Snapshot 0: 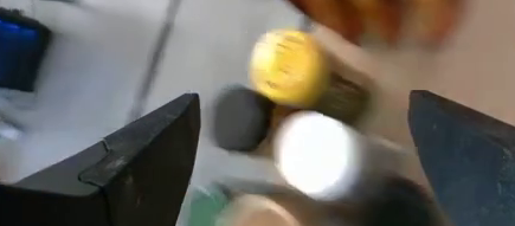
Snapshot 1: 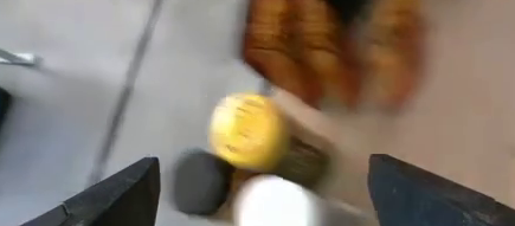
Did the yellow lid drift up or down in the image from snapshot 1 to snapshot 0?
Up.
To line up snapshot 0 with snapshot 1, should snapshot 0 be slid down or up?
Down.
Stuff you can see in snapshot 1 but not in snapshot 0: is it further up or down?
Up.
